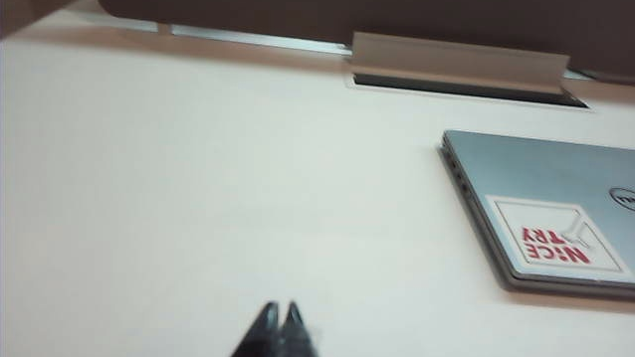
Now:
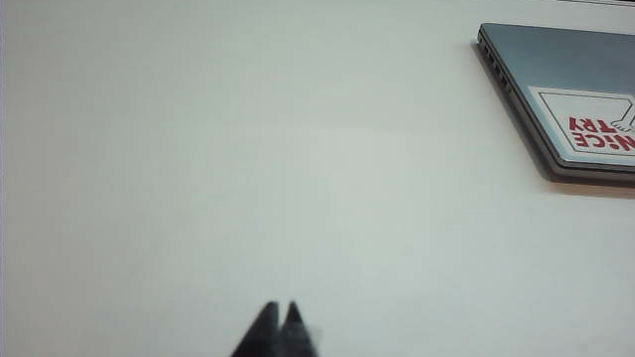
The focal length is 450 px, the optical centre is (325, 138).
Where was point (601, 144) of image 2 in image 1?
[551, 256]
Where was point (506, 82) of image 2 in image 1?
[466, 188]
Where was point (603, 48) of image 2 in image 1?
[554, 157]
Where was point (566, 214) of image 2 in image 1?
[520, 325]
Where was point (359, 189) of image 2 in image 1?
[328, 298]
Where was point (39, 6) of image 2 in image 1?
[33, 102]
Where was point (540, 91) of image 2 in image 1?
[497, 201]
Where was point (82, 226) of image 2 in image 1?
[59, 336]
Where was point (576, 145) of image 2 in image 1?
[528, 257]
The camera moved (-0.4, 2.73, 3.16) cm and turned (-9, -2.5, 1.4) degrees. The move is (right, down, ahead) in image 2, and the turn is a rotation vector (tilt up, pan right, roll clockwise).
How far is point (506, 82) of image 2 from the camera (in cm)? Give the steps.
Same point in image 1: (466, 188)
Lens distortion: small
Without the rotation = (466, 188) rotated by (9, 2.5, -1.4) degrees = (488, 114)
Disparity in y = 114 - 82 = 32 px
Pixels from centre = 114 - 138 = -24 px
Depth = (focal length * move down - pixels from centre * move ahead) / disparity = (450 * 2.73 - (-24) * 3.16) / 32 = (1228.5 - (-75.84)) / 32 = 1304.34 / 32 = 40.8 cm
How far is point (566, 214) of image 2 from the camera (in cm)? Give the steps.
Same point in image 1: (520, 325)
Lens distortion: small
Without the rotation = (520, 325) rotated by (9, 2.5, -1.4) degrees = (537, 245)
Disparity in y = 245 - 214 = 31 px
Pixels from centre = 245 - 138 = 107 px
Depth = (focal length * move down - pixels from centre * move ahead) / disparity = (450 * 2.73 - 107 * 3.16) / 31 = (1228.5 - 338.12) / 31 = 890.38 / 31 = 28.7 cm
